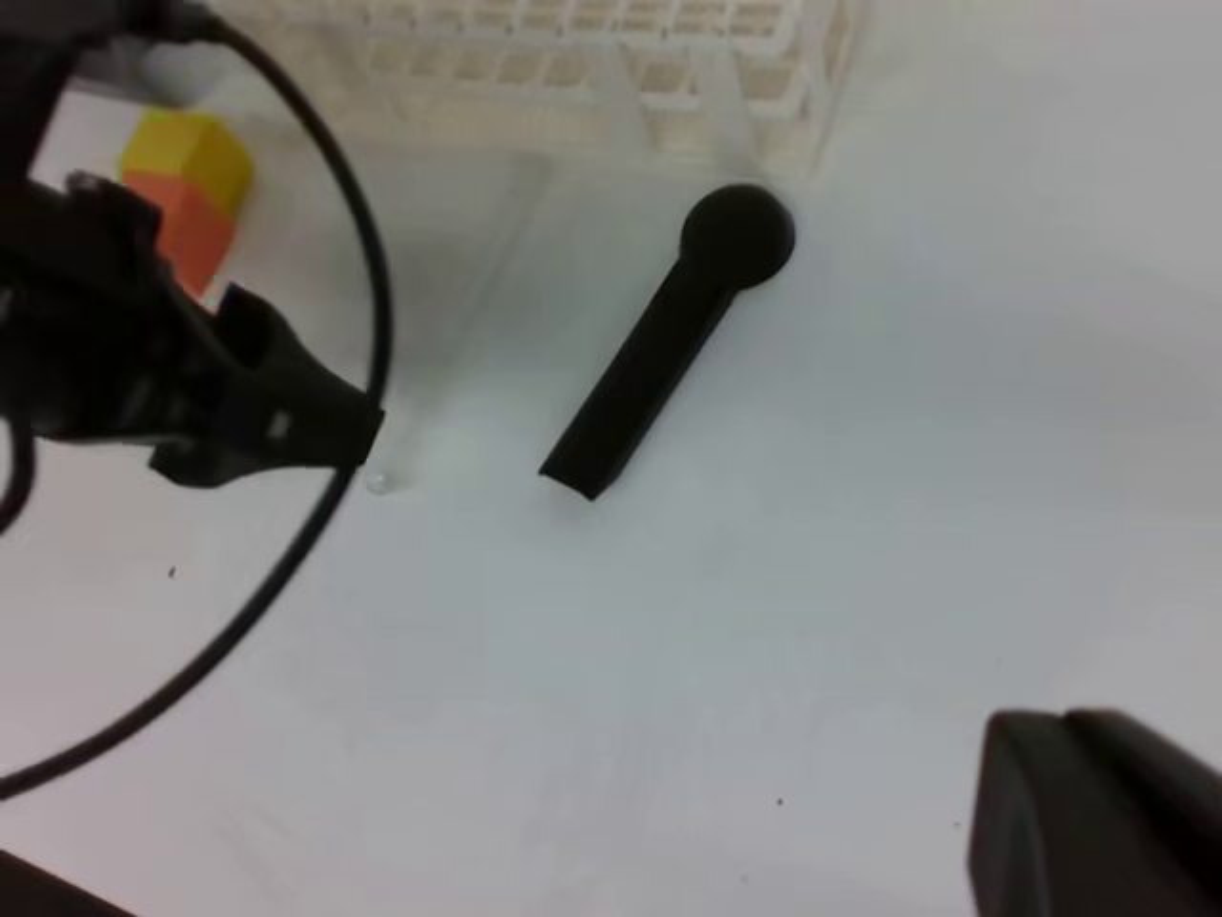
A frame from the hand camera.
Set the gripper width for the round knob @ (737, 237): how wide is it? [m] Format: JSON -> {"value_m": 0.042}
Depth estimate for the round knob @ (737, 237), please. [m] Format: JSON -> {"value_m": 0.437}
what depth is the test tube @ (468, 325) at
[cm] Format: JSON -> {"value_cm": 46.4}
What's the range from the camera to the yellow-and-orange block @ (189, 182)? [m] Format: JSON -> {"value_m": 0.462}
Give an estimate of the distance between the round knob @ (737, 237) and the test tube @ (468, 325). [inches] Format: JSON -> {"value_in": 4.4}
